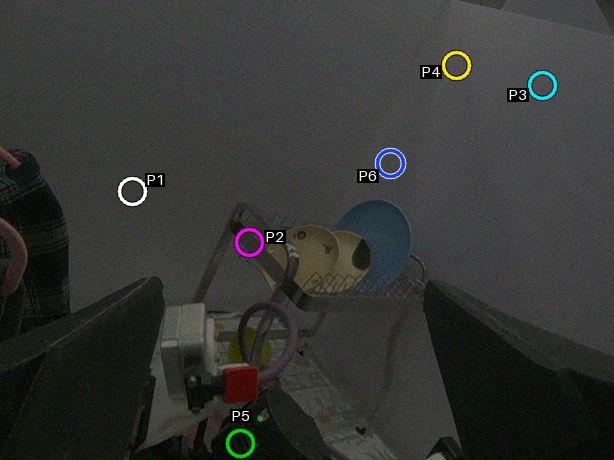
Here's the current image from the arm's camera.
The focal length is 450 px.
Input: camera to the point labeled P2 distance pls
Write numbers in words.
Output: eighty-two centimetres
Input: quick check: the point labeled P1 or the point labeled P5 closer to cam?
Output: the point labeled P5
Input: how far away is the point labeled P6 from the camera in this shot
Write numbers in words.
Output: one hundred sixteen centimetres
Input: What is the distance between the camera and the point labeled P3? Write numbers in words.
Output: ninety-one centimetres
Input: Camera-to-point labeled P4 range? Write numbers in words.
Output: one hundred five centimetres
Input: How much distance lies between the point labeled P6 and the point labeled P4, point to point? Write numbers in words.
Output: twenty-seven centimetres
